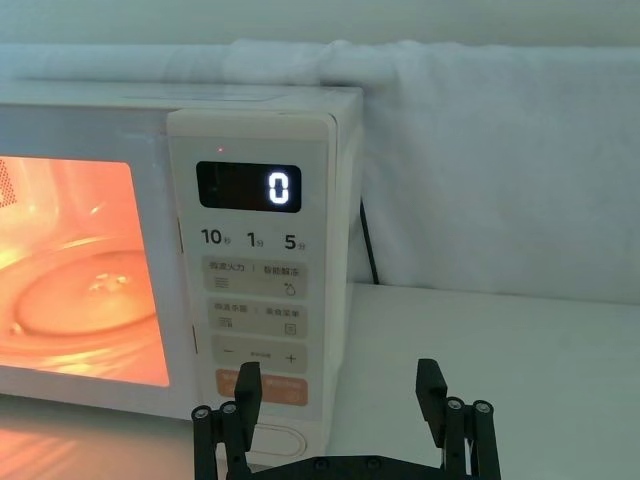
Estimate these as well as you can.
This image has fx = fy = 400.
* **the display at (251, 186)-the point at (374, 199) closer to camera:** the display at (251, 186)
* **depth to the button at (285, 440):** 0.260 m
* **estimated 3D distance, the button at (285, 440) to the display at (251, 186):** 0.173 m
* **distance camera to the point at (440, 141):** 0.442 m
